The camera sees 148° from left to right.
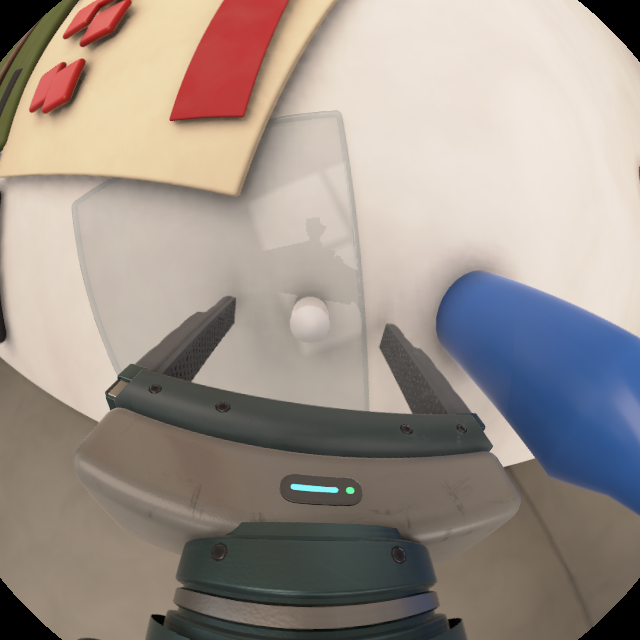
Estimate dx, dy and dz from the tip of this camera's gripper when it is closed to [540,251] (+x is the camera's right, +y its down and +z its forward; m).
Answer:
(0.278, -0.086, 0.002)

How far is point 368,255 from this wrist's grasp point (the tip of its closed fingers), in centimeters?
8.0

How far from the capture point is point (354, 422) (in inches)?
2.86

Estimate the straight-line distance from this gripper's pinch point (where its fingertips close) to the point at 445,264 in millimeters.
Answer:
143

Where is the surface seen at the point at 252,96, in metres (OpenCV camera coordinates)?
(-0.055, -0.181, 0.137)

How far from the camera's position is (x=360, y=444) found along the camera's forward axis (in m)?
0.06

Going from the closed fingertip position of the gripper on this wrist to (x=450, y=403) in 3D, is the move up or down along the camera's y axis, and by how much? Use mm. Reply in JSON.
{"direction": "down", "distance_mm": 39}

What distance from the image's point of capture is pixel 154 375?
0.232 ft

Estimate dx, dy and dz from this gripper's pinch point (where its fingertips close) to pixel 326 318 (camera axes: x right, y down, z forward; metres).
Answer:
(0.013, -0.004, -0.014)

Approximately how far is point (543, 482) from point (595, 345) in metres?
2.43

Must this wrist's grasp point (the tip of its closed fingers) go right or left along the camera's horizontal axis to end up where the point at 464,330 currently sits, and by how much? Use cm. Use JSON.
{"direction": "right", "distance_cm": 12.9}

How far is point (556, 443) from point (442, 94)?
0.30 meters

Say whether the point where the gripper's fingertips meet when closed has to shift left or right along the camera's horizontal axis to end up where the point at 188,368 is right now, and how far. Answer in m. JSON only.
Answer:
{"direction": "left", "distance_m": 0.061}

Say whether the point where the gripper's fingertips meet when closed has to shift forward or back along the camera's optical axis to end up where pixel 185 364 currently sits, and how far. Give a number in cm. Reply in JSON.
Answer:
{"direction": "back", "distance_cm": 9.7}

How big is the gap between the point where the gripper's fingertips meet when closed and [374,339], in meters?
0.07

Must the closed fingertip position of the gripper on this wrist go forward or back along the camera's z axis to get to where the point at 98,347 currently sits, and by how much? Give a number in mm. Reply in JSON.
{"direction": "forward", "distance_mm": 32}

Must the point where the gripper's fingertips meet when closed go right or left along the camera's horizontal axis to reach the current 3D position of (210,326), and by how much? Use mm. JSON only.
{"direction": "left", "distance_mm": 60}

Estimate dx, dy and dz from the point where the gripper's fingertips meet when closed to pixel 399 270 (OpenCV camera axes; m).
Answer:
(0.082, -0.049, 0.011)

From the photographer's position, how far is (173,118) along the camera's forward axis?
13.1cm

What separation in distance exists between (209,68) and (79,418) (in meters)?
2.38
